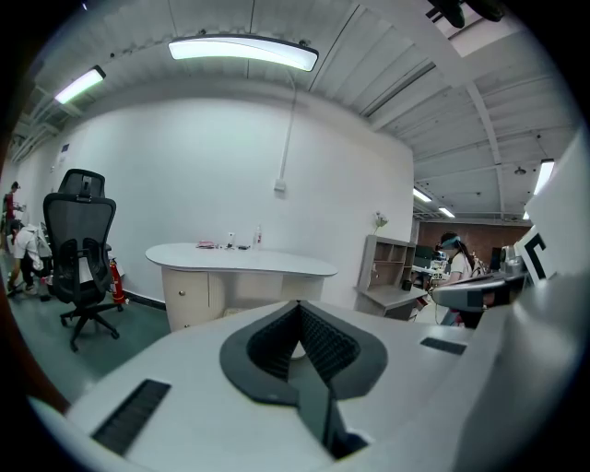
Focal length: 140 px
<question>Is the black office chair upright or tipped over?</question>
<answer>The black office chair is standing upright.</answer>
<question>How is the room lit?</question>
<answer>By bright ceiling lights</answer>
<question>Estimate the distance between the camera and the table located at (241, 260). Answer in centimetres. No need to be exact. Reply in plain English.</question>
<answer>The range from the camera to the table located at (241, 260) is 76 cm.</answer>
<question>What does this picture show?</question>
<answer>A fisheye view of an office-like room with a white curved desk against a white wall, a black office chair on the left, people in the background on both sides, and a dark gripper in the foreground.</answer>
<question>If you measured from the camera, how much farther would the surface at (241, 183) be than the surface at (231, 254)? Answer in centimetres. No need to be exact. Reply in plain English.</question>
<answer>The depth of the surface at (241, 183) exceeds that of the surface at (231, 254) by 23 cm.</answer>
